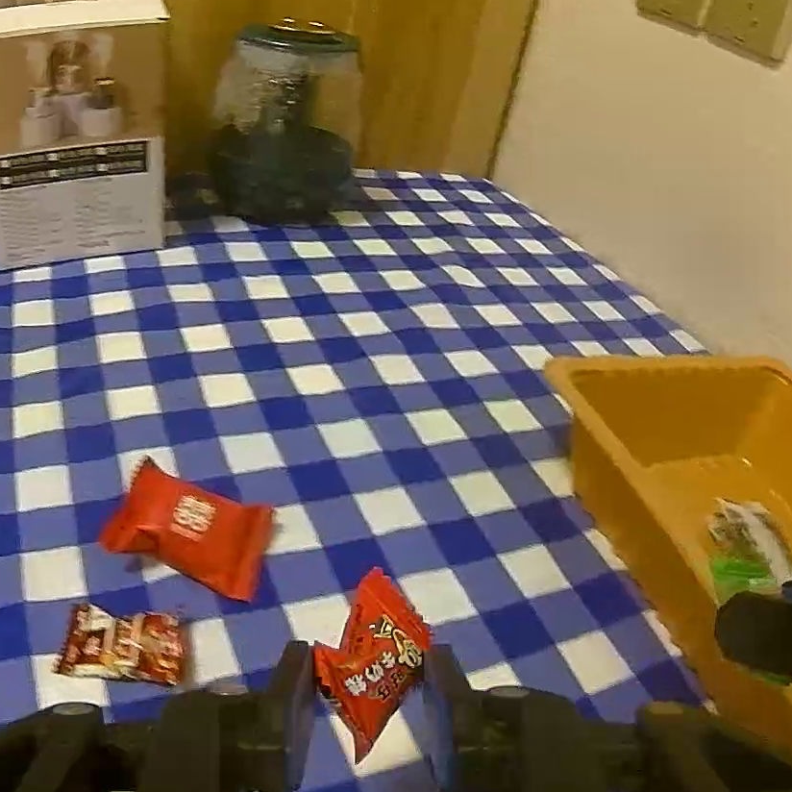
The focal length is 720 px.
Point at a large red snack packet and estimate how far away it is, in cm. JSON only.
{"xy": [196, 530], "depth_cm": 29.4}
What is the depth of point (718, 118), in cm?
48.2
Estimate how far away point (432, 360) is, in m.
0.457
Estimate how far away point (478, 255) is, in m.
0.589
